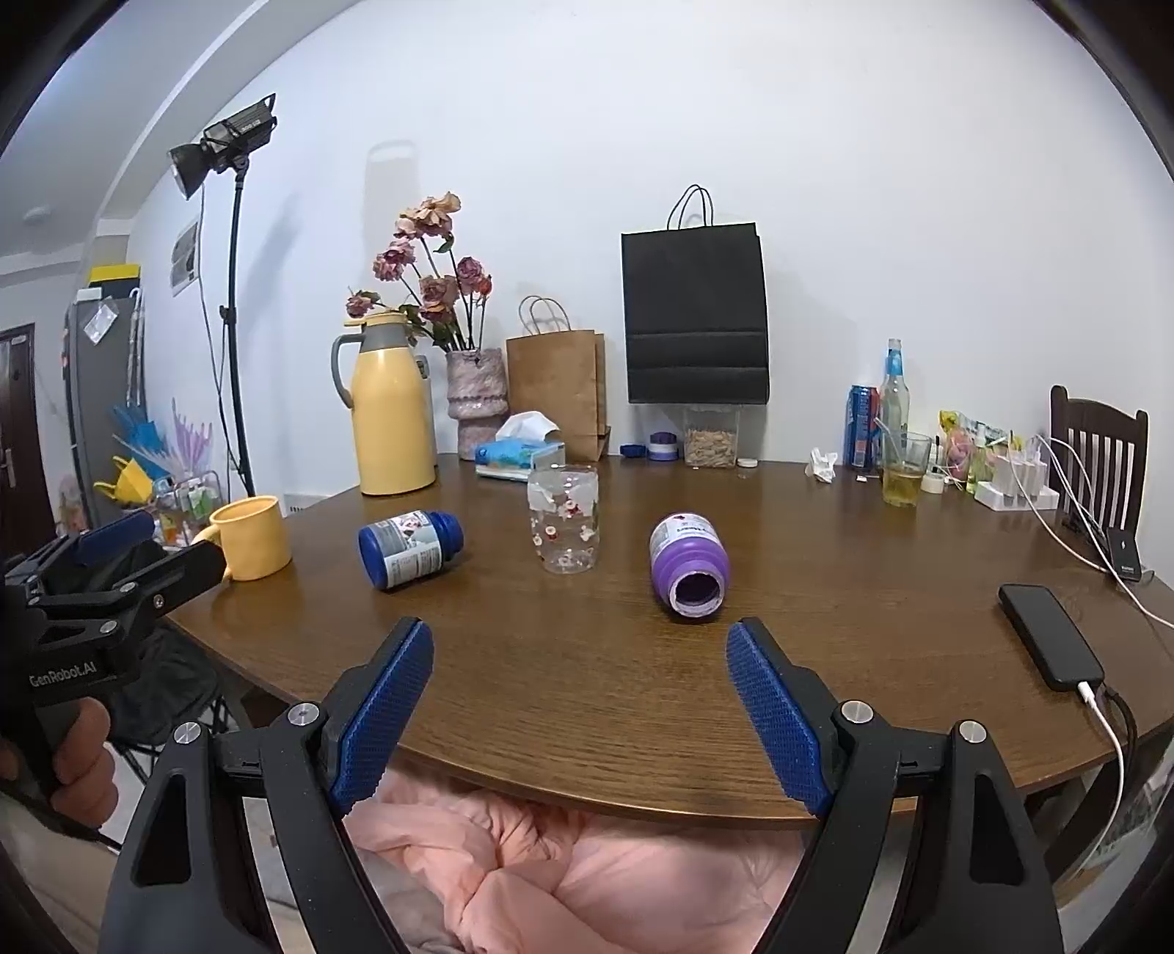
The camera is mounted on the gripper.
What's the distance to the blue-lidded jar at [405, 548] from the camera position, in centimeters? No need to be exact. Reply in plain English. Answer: The distance between the lens and the blue-lidded jar at [405, 548] is 40 cm.
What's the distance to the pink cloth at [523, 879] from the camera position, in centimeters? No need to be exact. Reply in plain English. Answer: The distance between the lens and the pink cloth at [523, 879] is 22 cm.
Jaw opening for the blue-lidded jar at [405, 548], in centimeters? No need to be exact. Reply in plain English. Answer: The true width of the blue-lidded jar at [405, 548] is 6 cm.
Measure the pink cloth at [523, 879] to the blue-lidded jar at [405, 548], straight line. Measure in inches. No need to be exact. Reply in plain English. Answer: distance from the pink cloth at [523, 879] to the blue-lidded jar at [405, 548] is roughly 12 in
